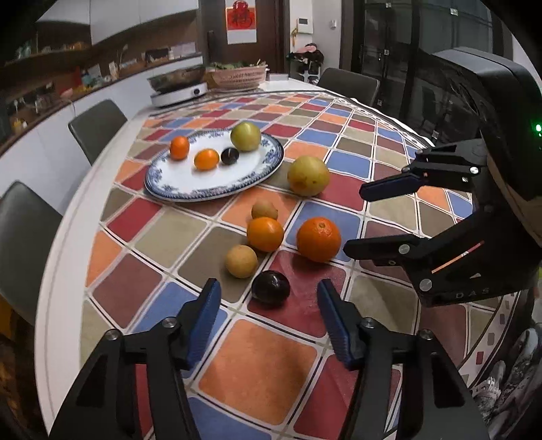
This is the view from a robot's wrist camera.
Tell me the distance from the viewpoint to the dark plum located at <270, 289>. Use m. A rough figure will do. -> 0.15 meters
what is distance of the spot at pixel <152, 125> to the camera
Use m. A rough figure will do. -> 0.50 meters
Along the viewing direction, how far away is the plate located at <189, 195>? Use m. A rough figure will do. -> 0.24 meters
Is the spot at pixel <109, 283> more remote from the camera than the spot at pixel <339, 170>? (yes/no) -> No
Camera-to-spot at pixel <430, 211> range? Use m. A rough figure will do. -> 0.23 meters
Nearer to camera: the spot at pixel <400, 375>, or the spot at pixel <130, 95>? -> The spot at pixel <400, 375>
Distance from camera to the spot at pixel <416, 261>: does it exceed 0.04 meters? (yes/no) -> Yes
